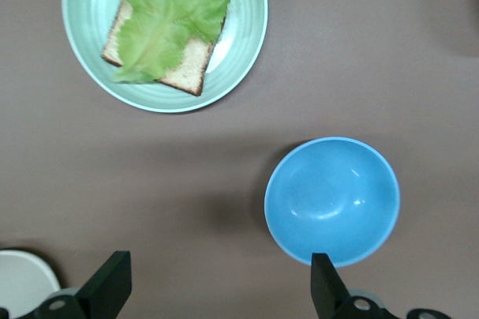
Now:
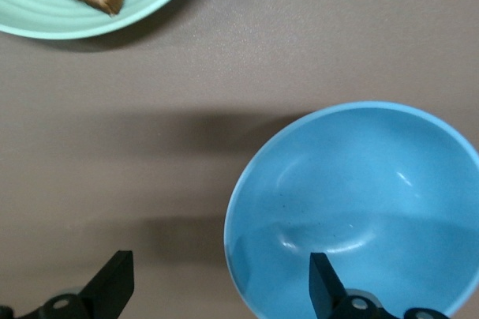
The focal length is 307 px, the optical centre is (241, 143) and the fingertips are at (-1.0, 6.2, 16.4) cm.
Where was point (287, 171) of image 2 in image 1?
[294, 173]
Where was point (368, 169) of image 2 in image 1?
[337, 170]
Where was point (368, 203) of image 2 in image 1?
[338, 190]
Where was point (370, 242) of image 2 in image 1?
[340, 212]
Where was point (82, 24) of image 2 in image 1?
[183, 102]
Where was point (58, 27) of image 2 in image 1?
[171, 105]
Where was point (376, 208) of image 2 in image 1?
[343, 193]
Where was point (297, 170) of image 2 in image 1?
[300, 173]
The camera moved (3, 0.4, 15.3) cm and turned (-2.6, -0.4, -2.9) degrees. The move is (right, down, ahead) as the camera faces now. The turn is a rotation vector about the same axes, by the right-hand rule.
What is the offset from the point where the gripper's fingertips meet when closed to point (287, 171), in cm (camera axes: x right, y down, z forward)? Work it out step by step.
In image 1: (294, 173)
Lens distortion: small
Without the rotation = (294, 173) rotated by (2.6, 0.4, 2.9) degrees = (295, 162)
Parallax in y = 162 - 171 = -9 px, too small to triangulate
Depth by eye ≈ 17.9 cm
Right of the camera = (x - centre x) * depth / focal length = (287 - 241) * 17.9 / 307 = 2.7 cm
Down from the camera = (y - centre y) * depth / focal length = (171 - 143) * 17.9 / 307 = 1.6 cm
Offset = (right, down, depth) - fingertips = (2.7, 1.6, 17.9) - (-1.0, 6.2, 16.4) = (3.7, -4.6, 1.5) cm
If I closed now, would that point be between the fingertips? no
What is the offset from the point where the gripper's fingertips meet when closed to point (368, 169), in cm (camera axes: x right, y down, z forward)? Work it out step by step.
In image 1: (337, 170)
Lens distortion: small
Without the rotation = (337, 170) rotated by (2.6, 0.4, 2.9) degrees = (338, 161)
Parallax in x = 338 - 368 = -30 px
Pixels from centre = 338 - 241 = 97 px
Depth = (focal length * move right - pixels from centre * move ahead) / parallax = (307 * 3 - 97 * 15.3) / (-30) = (921 - 1484.1) / (-30) = -563.1 / (-30) = 18.8 cm
Right of the camera = (x - centre x) * depth / focal length = (368 - 241) * 18.8 / 307 = 7.8 cm
Down from the camera = (y - centre y) * depth / focal length = (169 - 143) * 18.8 / 307 = 1.6 cm
Offset = (right, down, depth) - fingertips = (7.8, 1.6, 18.8) - (-1.0, 6.2, 16.4) = (8.8, -4.6, 2.4) cm
If I closed now, would that point be between the fingertips? no
